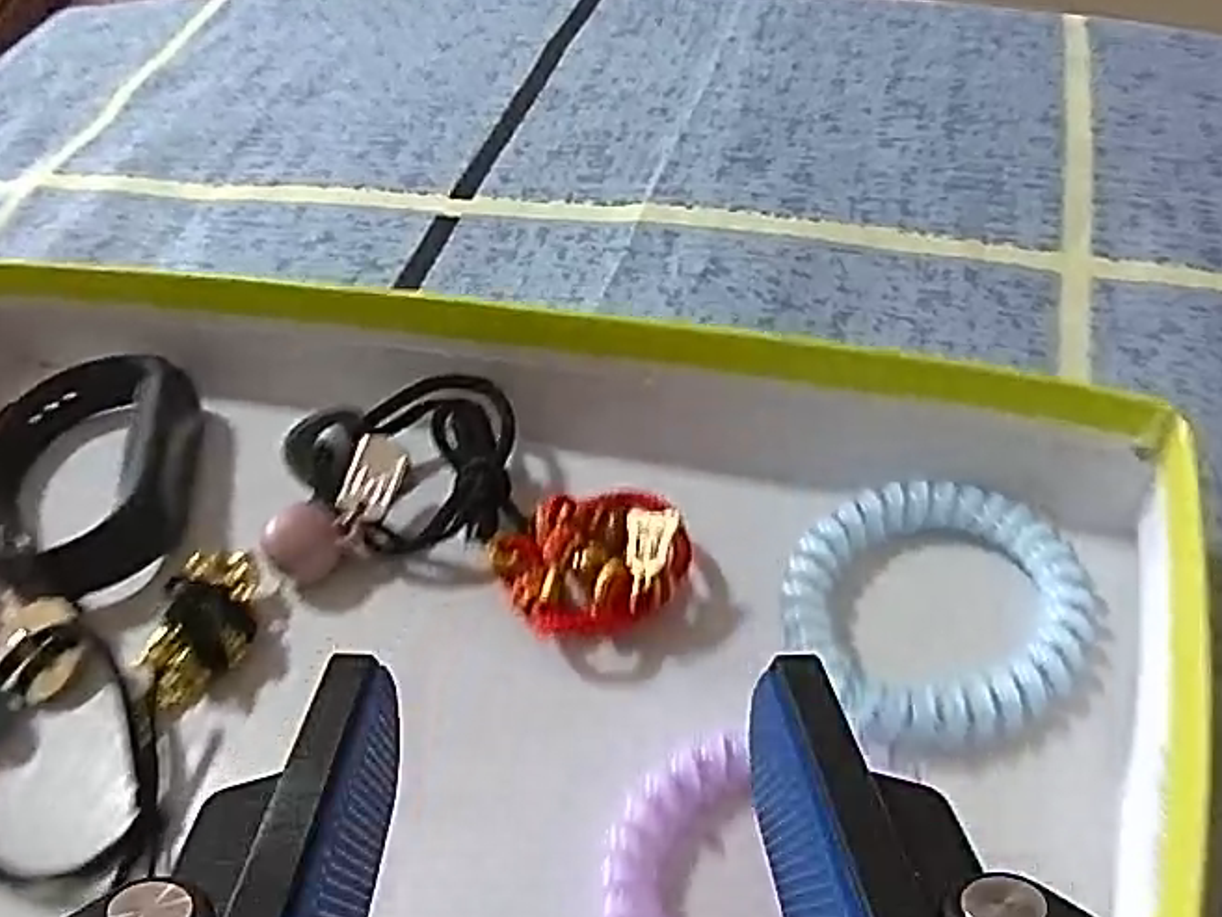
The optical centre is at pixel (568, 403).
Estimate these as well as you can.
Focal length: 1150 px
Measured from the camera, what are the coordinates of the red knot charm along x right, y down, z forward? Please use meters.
[0.006, 0.026, 0.190]
